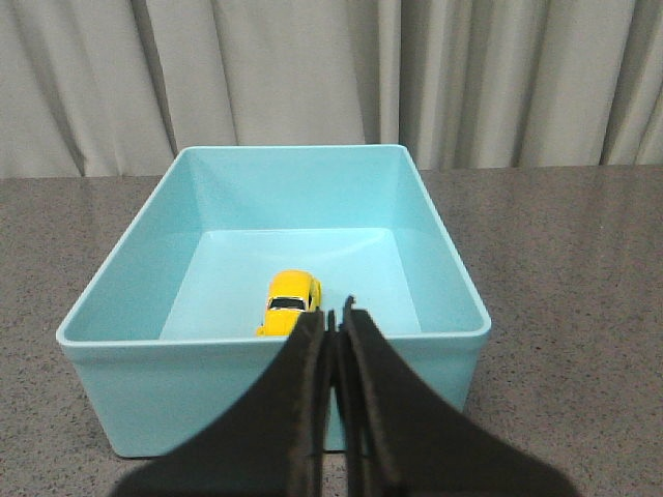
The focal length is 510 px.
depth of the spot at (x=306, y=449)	6.5 cm
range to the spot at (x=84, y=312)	30.1 cm
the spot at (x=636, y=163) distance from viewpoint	77.6 cm
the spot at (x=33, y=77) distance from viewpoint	66.8 cm
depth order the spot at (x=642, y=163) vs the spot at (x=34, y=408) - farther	The spot at (x=642, y=163)
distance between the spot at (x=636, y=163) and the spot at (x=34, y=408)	82.0 cm
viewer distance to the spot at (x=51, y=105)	69.5 cm
